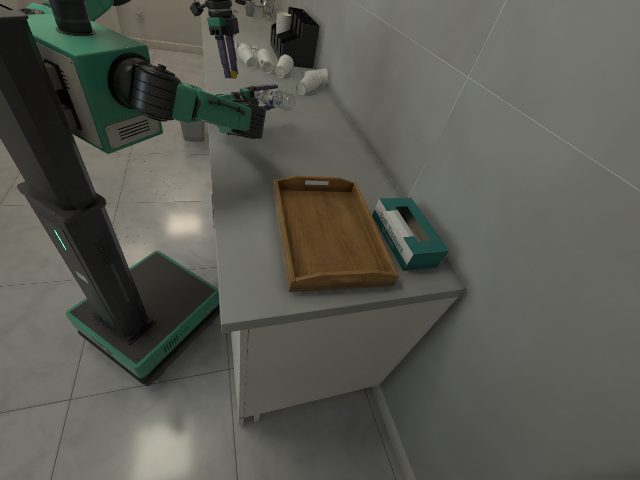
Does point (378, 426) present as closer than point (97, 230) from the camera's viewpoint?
No

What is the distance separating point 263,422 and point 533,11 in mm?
1554

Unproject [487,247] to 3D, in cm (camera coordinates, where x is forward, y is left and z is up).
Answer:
(78.7, -43.0, -1.9)

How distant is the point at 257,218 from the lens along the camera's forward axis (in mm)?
893

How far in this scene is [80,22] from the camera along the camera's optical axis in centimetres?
62.9

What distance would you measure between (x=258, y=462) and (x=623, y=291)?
126.7cm

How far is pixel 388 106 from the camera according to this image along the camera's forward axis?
117.6 centimetres

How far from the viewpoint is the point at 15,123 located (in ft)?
1.955

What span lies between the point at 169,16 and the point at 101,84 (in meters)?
4.213

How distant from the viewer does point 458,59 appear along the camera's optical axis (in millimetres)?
837

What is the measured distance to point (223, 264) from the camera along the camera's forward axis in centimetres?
75.6

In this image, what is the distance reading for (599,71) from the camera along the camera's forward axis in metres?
0.539

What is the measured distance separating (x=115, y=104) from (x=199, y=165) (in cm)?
184.5

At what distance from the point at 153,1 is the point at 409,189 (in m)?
4.334

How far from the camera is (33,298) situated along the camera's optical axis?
1.456m

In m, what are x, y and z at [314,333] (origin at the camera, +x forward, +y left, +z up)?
(0.806, 0.014, -0.246)

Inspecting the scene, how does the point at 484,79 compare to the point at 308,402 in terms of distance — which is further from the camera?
the point at 308,402

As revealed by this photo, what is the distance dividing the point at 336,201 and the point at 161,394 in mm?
1089

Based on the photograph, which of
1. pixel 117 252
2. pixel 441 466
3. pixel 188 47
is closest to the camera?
pixel 117 252

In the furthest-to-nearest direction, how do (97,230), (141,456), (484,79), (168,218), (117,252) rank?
(168,218)
(141,456)
(117,252)
(97,230)
(484,79)

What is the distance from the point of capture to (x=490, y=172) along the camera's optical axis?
0.764m

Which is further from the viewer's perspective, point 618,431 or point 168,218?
point 168,218

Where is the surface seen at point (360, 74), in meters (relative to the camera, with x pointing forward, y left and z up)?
(1.371, -0.181, 0.741)
